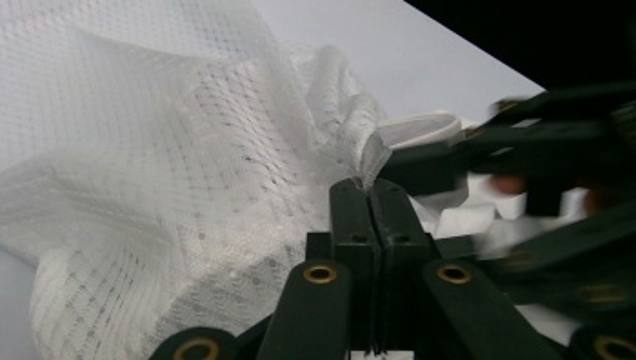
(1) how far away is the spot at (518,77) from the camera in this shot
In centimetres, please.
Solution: 37.9
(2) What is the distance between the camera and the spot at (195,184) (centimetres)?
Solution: 21.2
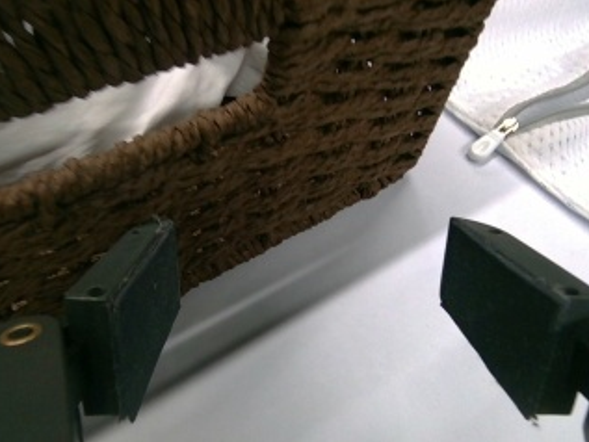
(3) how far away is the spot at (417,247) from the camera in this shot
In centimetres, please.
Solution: 17.5
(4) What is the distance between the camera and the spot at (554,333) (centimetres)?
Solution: 7.0
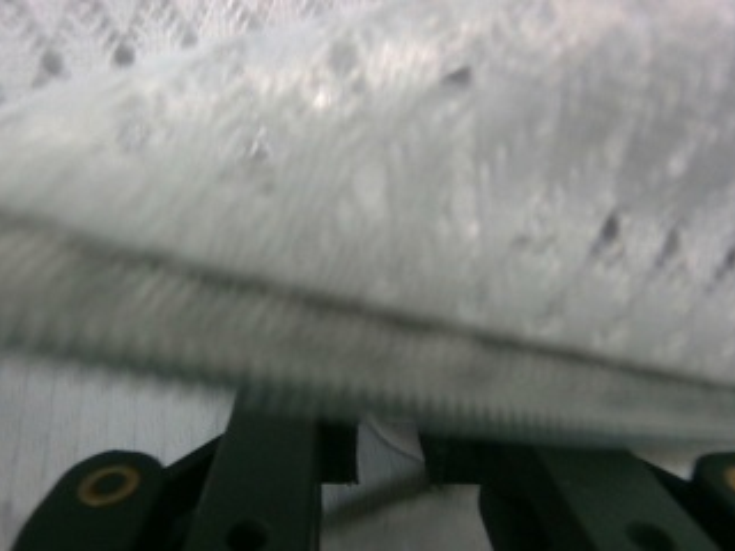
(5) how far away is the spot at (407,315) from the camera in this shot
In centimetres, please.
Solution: 8.5
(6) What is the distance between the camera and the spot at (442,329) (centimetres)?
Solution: 8.6
